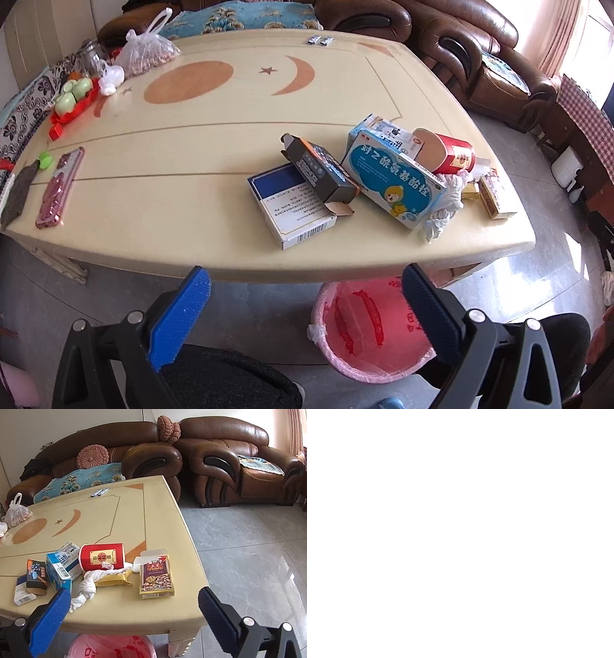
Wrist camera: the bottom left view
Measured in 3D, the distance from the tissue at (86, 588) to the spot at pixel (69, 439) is 6.5ft.
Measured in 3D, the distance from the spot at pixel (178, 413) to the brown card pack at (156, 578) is 6.9ft.
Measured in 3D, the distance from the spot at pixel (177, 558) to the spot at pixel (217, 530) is 3.0ft.
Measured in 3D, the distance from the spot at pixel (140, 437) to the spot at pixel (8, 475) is 7.8ft.
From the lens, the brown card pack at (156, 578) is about 0.9ft away.
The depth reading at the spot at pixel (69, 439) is 4.9ft.
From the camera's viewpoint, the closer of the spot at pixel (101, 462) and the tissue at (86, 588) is the tissue at (86, 588).
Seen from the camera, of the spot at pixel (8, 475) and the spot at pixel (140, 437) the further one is the spot at pixel (8, 475).
